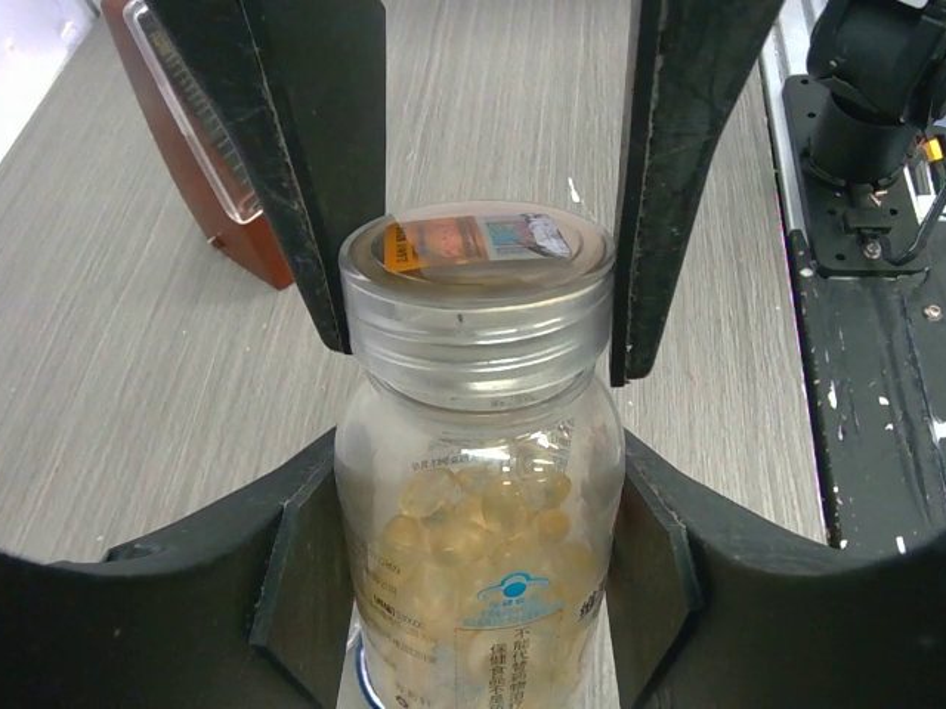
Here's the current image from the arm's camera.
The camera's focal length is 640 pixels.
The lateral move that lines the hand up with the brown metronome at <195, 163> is 18.7 cm to the left.
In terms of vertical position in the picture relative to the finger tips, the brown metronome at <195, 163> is further up.
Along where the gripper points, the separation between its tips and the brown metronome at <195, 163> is 28.1 cm.
